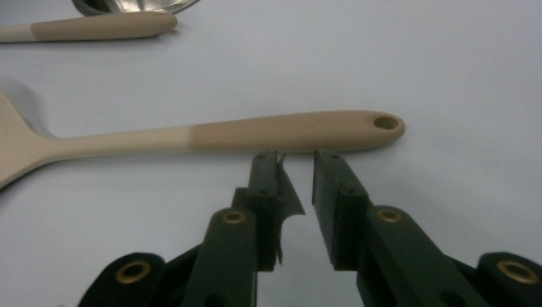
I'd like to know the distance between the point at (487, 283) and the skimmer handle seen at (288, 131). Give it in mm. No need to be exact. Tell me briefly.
Just about 115 millimeters.

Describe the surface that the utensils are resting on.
A plain, whitish surface

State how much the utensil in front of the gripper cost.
I can't tell the utensil's price from a photo.

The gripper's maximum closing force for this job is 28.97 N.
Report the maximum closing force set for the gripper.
28.97 N

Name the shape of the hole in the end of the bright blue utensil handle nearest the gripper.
The handle is tan, not blue; its hole is oval.

